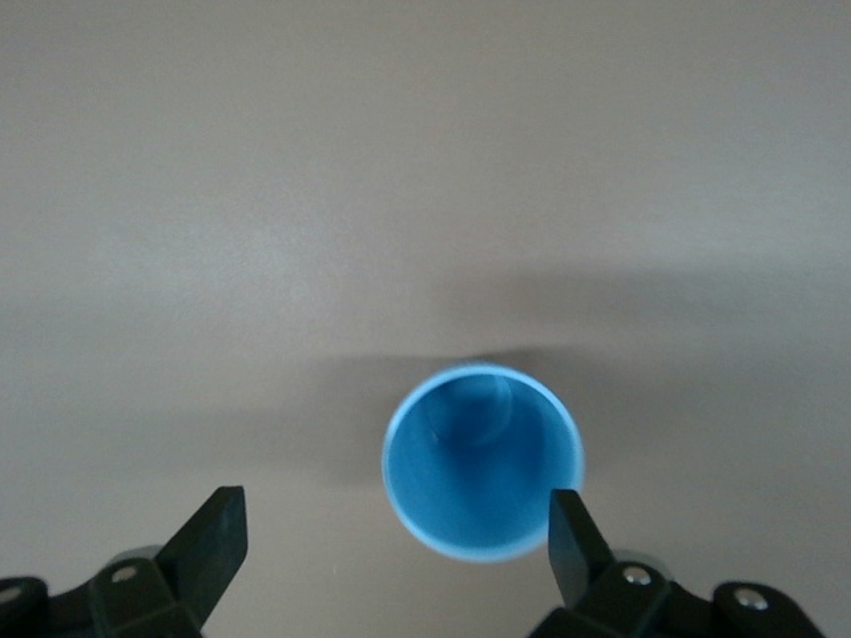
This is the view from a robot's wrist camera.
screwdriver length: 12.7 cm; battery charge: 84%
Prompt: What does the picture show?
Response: It shows a blue cup on a plain grey surface, with two black gripper fingers at the bottom of the view.

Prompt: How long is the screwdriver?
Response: The screwdriver is 12.7 cm long.

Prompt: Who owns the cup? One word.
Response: Unknown

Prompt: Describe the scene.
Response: A blue cup sits on a plain, light grey surface, with its open end facing the camera. Two black gripper fingers reach in from the bottom corners, and the right one overlaps the cup's edge. Soft shadows spread across the surface around the cup.

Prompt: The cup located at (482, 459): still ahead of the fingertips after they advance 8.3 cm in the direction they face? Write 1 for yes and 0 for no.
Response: 1

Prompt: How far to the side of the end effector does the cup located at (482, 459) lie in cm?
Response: right: 4.0

